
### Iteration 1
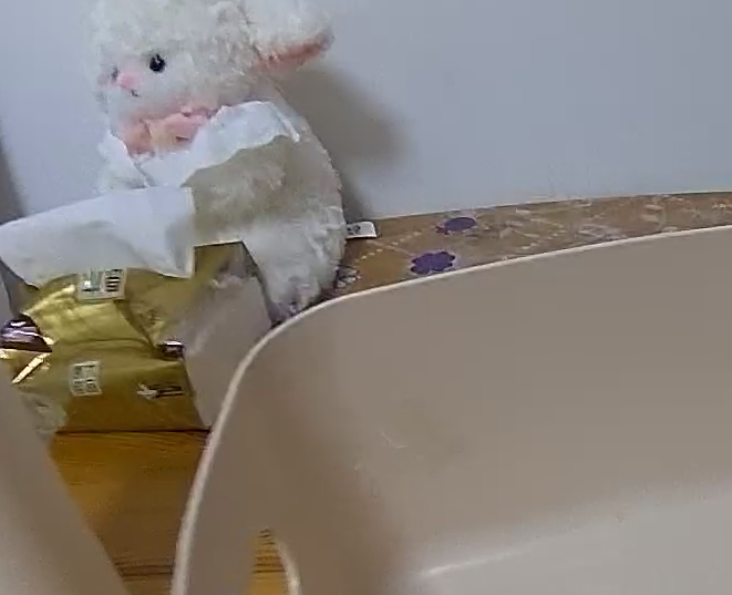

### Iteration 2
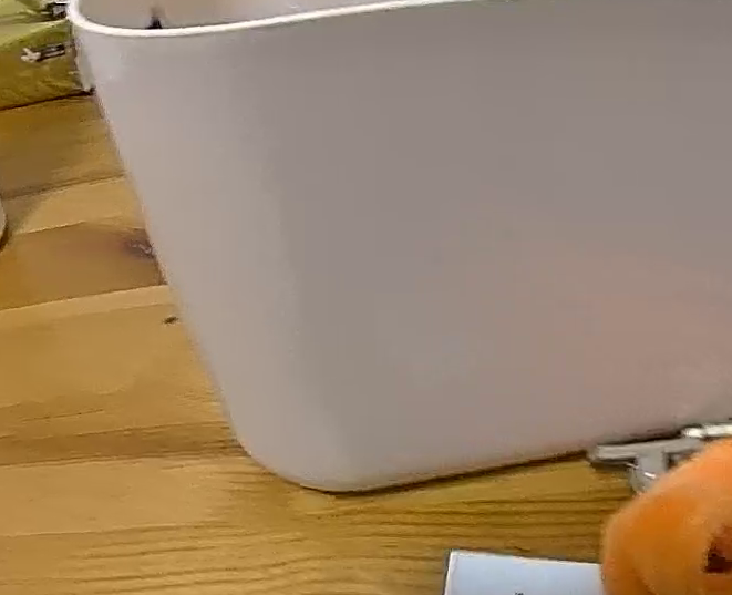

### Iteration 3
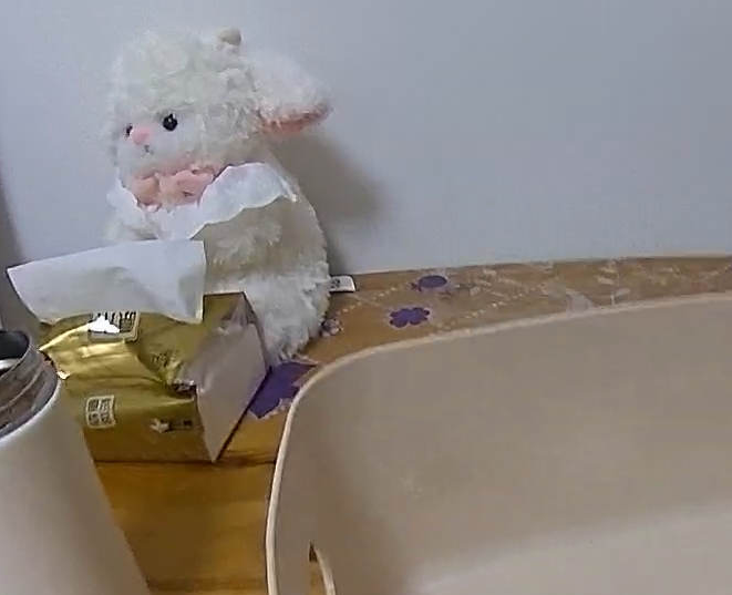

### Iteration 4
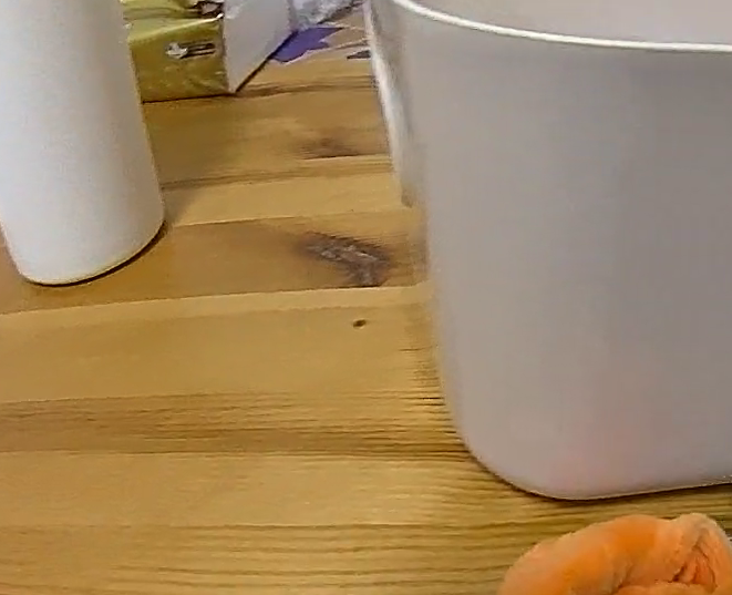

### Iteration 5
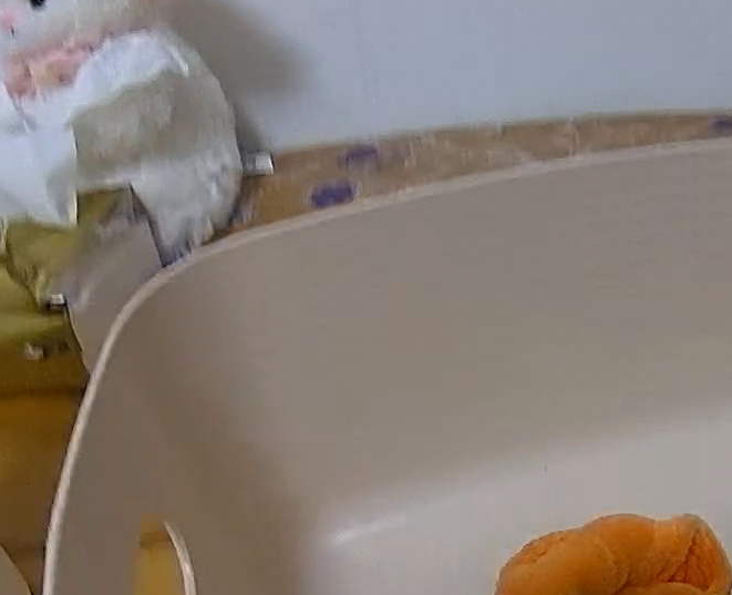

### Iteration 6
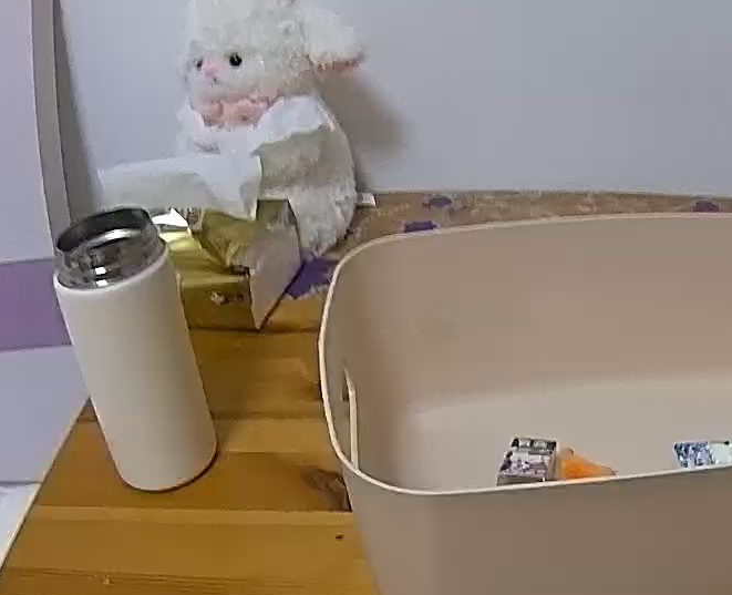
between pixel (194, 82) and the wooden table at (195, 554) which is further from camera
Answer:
Pixel (194, 82).
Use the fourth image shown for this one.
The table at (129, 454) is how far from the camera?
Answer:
Approximately 22.3 cm.
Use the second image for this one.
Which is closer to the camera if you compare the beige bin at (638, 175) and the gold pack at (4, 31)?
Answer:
The beige bin.
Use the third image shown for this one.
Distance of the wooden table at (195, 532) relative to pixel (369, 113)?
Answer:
Approximately 33.1 cm.
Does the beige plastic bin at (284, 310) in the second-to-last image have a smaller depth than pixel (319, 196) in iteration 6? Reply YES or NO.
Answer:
YES.
